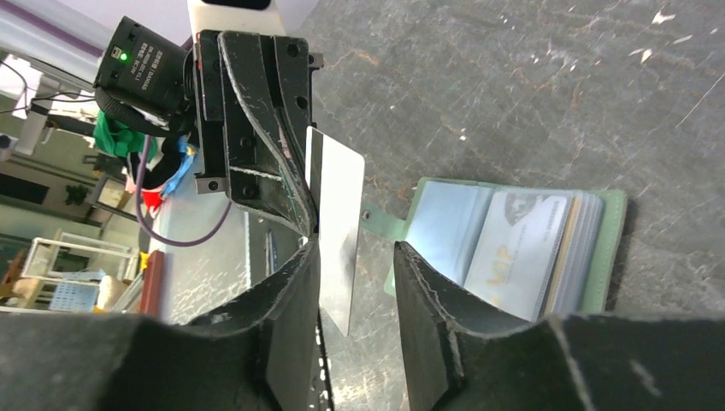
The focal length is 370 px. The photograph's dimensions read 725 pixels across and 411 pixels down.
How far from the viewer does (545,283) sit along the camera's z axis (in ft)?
0.672

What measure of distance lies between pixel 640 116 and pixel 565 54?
78 mm

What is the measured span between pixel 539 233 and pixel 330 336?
218mm

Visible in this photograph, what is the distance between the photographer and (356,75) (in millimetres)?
472

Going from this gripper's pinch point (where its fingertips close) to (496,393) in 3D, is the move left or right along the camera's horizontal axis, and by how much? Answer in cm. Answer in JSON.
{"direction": "right", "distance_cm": 2.0}

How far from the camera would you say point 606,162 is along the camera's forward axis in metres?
0.224

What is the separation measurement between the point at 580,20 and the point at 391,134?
0.600ft

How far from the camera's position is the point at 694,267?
18.0 cm

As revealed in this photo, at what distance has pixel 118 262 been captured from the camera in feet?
14.480

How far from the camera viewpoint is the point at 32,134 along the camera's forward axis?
2.499ft

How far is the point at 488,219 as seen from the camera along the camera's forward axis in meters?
0.255

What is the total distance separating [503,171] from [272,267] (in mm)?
302

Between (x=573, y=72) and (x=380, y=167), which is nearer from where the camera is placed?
(x=573, y=72)

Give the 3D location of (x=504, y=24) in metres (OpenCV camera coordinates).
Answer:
(0.125, -0.159, 0.319)

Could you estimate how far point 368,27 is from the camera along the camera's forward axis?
0.487m

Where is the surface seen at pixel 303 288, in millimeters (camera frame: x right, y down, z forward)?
(-16, 23, 105)

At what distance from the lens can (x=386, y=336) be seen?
0.304 m

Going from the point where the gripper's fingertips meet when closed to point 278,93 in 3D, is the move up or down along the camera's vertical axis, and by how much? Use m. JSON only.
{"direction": "up", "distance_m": 0.082}

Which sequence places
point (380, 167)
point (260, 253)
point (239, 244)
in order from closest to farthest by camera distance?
point (380, 167) → point (260, 253) → point (239, 244)

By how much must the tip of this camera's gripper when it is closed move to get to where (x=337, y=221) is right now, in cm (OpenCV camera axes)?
(-0.9, -1.0, 1.3)

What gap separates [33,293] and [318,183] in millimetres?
4922

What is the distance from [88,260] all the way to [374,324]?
5306 millimetres

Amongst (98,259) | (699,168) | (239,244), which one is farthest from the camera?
(98,259)

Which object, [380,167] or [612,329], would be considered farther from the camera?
[380,167]

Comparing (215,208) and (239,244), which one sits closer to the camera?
(239,244)

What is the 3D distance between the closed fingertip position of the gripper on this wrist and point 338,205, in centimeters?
2.2

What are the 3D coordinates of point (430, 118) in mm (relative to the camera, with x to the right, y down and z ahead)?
(66, -83, 348)
